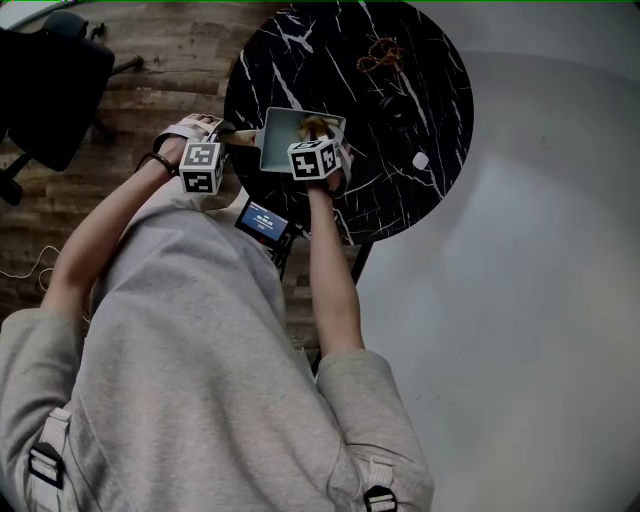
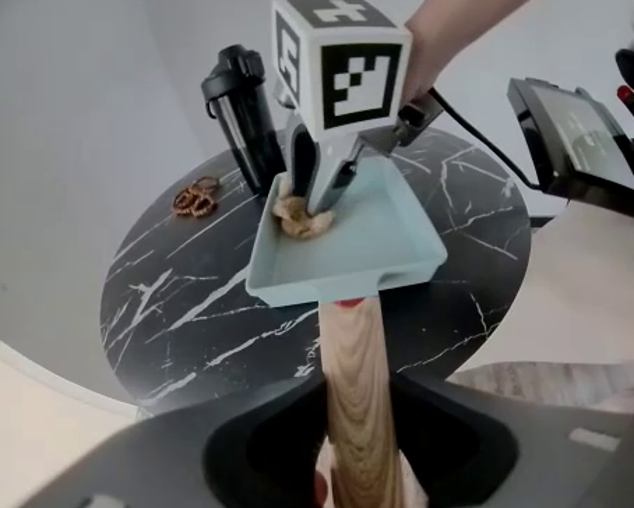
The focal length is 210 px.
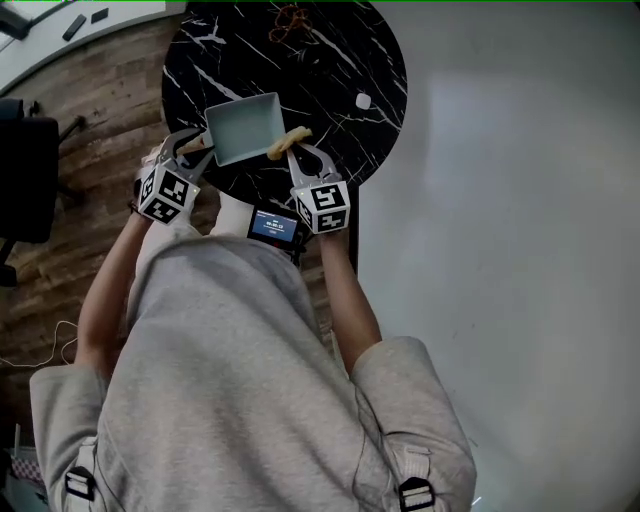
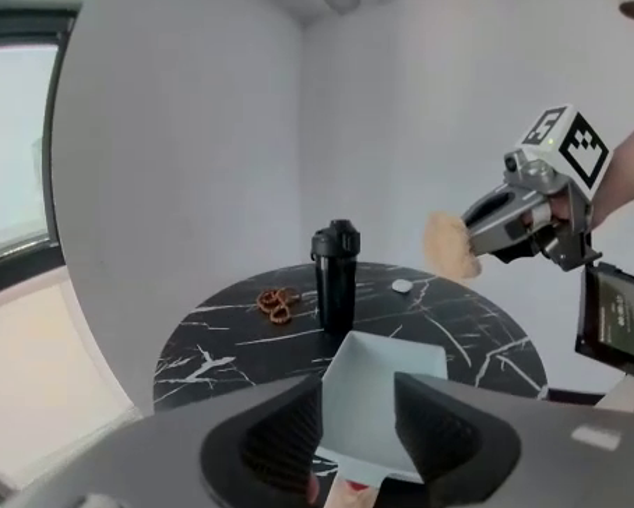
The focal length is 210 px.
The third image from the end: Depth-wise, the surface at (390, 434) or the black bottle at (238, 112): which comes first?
surface at (390, 434)
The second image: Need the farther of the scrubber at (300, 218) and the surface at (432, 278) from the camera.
scrubber at (300, 218)
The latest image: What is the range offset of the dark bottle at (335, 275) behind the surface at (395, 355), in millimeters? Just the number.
68
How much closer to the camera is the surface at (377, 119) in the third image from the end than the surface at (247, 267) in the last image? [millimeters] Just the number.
838
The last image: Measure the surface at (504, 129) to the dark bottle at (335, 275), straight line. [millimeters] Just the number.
905
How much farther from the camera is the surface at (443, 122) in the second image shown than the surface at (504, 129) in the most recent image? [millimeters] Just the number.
165
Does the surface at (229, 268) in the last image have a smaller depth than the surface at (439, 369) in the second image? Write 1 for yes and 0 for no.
0
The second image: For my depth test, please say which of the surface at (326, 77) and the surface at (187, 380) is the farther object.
surface at (187, 380)
